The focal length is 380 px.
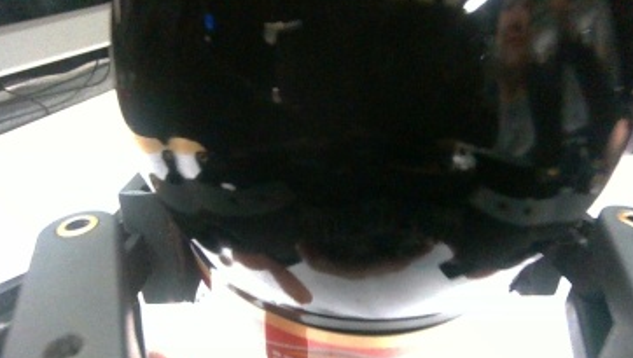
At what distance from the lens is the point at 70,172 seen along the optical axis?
31.7 centimetres

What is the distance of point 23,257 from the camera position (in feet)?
0.745

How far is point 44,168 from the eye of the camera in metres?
0.306

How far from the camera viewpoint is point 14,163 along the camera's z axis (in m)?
0.296

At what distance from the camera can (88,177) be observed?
32.1 centimetres

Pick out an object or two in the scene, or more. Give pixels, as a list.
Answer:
- bottle (369, 110)

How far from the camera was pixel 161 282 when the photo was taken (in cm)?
9.1

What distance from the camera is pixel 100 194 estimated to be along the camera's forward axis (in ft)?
1.011
